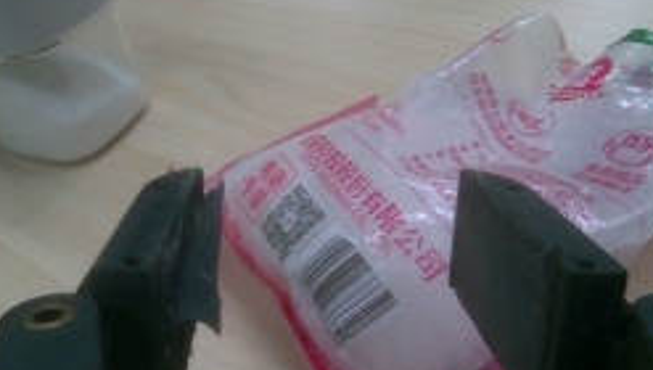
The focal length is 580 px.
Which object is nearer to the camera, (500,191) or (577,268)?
(577,268)

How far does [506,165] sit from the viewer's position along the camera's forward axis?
194 millimetres

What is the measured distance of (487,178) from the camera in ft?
0.327

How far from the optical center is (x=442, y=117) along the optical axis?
7.92 inches

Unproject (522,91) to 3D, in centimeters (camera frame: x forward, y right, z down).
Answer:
(22.8, 7.5, -3.6)

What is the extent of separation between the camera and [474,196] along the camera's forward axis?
0.320 ft

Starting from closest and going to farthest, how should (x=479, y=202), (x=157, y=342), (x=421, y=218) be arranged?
(x=157, y=342)
(x=479, y=202)
(x=421, y=218)

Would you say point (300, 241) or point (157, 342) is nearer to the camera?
point (157, 342)

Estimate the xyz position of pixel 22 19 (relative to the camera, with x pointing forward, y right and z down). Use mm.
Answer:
(234, -130, -71)

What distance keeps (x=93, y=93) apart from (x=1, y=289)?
0.105 metres

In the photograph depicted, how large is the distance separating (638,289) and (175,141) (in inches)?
8.56

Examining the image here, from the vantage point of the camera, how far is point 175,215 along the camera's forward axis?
82 mm

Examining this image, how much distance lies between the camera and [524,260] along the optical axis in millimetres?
81

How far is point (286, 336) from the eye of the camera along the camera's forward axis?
0.685 feet

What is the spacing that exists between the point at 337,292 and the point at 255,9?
0.951 feet

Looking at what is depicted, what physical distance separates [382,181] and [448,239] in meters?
0.027

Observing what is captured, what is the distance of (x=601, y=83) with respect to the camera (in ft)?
0.737

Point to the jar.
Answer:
(22, 25)
